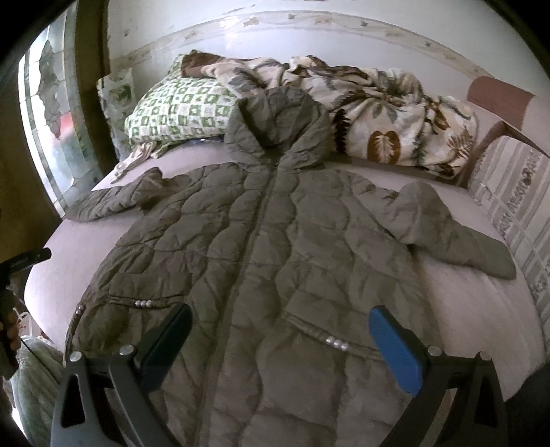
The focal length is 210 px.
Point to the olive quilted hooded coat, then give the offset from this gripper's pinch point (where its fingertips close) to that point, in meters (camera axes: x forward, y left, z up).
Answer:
[275, 261], offset (0.166, 0.006, 0.008)

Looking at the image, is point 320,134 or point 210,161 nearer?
point 320,134

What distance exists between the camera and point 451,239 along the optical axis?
31.9cm

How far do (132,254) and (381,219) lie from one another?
434 millimetres

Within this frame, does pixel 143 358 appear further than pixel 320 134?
No

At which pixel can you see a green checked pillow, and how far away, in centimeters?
(178, 109), 53.1 centimeters

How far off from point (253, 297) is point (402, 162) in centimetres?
60.2

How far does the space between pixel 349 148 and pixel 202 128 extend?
466 millimetres

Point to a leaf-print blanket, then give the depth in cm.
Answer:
(395, 112), 51.7 cm

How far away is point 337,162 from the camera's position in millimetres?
594

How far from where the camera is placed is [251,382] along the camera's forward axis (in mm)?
175

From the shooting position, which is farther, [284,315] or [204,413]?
[284,315]

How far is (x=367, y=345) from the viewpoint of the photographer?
0.665 ft

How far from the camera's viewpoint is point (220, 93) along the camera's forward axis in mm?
510

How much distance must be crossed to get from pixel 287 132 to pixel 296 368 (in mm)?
556

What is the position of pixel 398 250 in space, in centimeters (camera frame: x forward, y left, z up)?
(30.4, -19.5, -1.5)

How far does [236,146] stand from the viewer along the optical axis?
50.9 centimetres

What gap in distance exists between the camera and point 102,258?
1.040 feet

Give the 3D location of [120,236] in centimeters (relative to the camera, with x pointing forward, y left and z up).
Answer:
(36.4, 34.1, 1.1)

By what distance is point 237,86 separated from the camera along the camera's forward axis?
0.51 m
